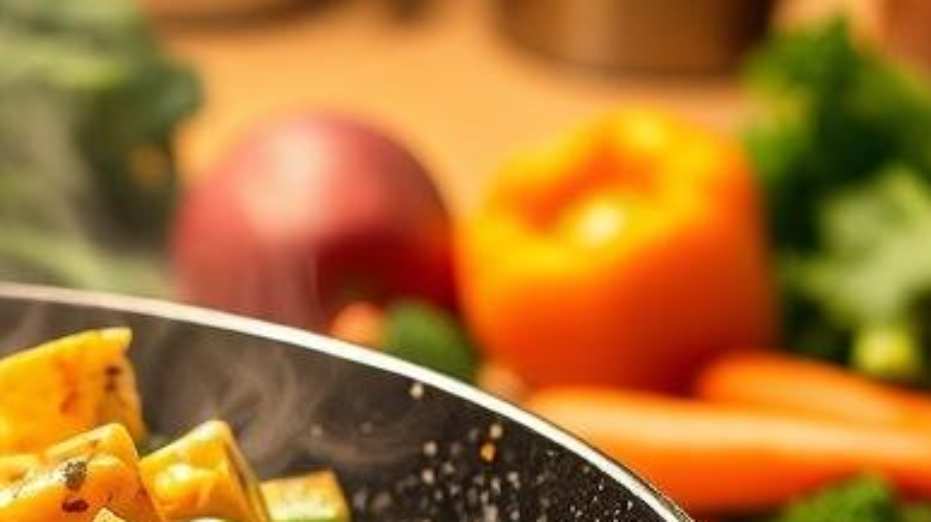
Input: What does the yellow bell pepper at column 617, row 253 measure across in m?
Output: 0.08 metres
